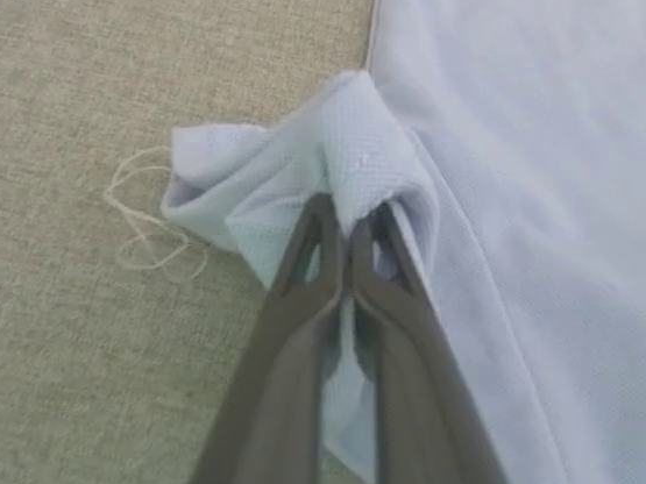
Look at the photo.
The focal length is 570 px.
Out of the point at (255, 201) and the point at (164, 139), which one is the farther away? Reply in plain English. The point at (164, 139) is further.
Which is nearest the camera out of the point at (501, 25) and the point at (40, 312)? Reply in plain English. I'd say the point at (40, 312).
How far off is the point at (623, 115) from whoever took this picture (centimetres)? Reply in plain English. About 20.3 cm from the camera.
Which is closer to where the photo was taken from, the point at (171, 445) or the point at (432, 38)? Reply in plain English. The point at (171, 445) sits closer.
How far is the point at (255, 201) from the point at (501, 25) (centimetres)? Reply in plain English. Around 14.4 cm, point to point.
